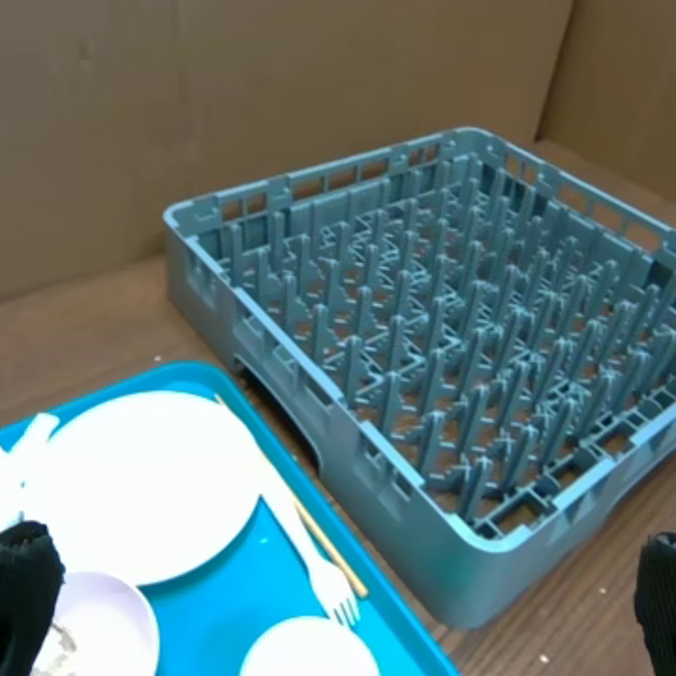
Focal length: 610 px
- Which side edge, left or right, would the tray seen at 216,607 leave the frame through if it took the longest horizontal path out?
= right
- Is a right pan the correct fix for the tray seen at 216,607 being off-centre?
= no
